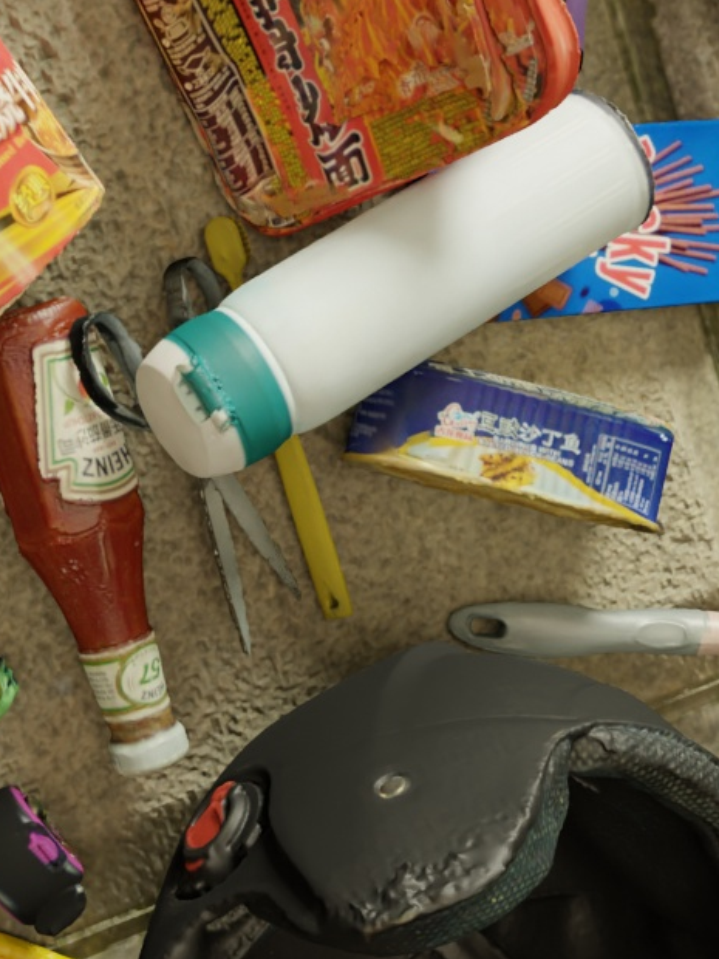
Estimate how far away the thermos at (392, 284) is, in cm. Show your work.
Opposite edges: (153, 435), (635, 137)
True size parallel to the image plane ≈ 23.2 cm
Size in the image = √((635 − 153)² + (435 − 137)²) = 567 px
Focal length ≈ 1420 px
Depth = focal length × true size / size in the image = 1420 × 23.2 / 567 = 58.1 cm
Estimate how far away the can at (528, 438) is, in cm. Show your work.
Opposite edges: (356, 407), (665, 476)
True size parallel to the image plane ≈ 14.1 cm
Size in the image = √((665 − 356)² + (476 − 407)²) = 317 px
Depth = focal length × true size / size in the image = 1420 × 14.1 / 317 = 63.2 cm
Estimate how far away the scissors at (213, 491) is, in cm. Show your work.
Opposite edges: (70, 345), (252, 645)
True size parallel to the image plane ≈ 15.2 cm
Size in the image = √((252 − 70)² + (645 − 345)²) = 351 px
Depth = focal length × true size / size in the image = 1420 × 15.2 / 351 = 61.5 cm
